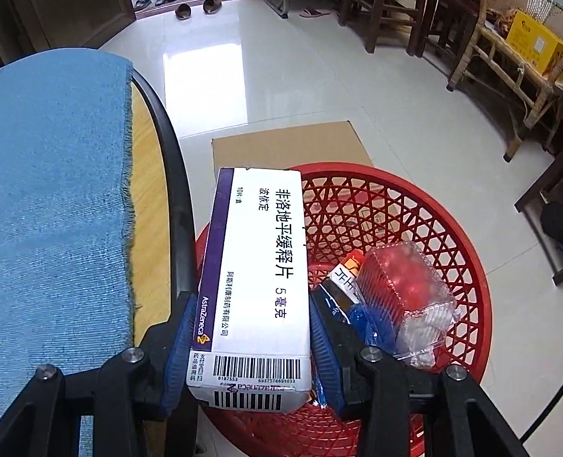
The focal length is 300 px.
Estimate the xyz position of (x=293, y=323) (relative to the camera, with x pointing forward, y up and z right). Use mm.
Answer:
(111, -37, 5)

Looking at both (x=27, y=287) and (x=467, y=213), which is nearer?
(x=27, y=287)

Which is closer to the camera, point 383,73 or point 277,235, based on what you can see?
point 277,235

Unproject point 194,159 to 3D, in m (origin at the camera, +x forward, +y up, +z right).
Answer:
(0.997, 0.245, -0.303)

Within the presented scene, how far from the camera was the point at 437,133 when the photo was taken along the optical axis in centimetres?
112.6

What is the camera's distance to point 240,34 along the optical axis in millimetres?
1484

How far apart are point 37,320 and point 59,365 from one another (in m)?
0.034

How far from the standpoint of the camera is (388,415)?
0.056m

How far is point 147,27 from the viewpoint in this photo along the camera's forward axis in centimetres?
159.8

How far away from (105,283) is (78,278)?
2.1 cm

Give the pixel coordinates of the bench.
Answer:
(511, 82)

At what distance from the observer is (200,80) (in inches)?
48.60

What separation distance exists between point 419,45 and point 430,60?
123 mm

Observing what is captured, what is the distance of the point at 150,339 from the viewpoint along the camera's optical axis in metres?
0.082

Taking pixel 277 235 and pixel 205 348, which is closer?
pixel 205 348

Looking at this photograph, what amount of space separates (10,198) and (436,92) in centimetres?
167.0

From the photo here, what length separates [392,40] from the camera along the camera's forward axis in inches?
60.84

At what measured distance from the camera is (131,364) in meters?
0.067
